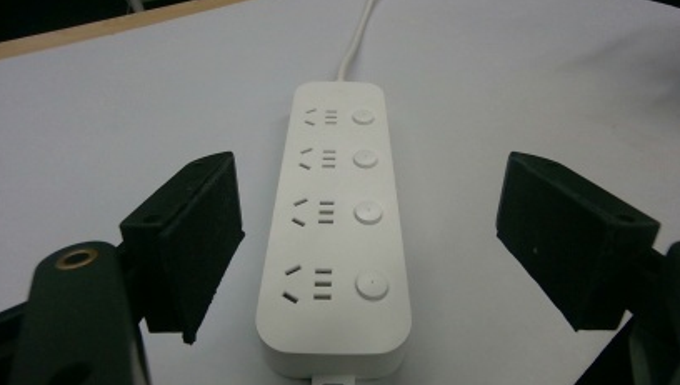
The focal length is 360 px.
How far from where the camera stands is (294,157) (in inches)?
8.91

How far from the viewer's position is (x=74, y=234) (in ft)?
0.735

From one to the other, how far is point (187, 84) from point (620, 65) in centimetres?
43.3

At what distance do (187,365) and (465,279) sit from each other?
15.0cm

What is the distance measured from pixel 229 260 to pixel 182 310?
2.4 cm

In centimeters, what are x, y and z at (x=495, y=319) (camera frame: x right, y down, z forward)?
(8.1, 6.6, 18.6)

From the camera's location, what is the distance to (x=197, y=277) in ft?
0.272

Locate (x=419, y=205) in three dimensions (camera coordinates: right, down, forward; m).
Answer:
(0.052, 0.009, 0.238)

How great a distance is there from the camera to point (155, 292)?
75 mm

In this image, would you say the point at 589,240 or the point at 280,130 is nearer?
the point at 589,240

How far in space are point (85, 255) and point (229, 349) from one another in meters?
0.124

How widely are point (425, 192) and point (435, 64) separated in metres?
0.180

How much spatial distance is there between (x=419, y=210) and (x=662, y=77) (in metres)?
0.312

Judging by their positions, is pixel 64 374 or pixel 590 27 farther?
pixel 590 27

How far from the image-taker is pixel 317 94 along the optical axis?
27.3 centimetres

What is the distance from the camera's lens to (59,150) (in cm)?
27.7

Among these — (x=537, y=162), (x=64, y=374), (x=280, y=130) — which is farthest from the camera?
(x=280, y=130)

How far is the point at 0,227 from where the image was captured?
228mm

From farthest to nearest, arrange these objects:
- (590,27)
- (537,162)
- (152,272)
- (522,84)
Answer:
(590,27), (522,84), (537,162), (152,272)

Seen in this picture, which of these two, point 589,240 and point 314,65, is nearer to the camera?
point 589,240

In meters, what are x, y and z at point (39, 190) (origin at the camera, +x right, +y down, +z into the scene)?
(-0.206, -0.001, 0.249)

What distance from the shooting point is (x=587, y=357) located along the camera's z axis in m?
0.173

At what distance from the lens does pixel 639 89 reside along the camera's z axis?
332 millimetres
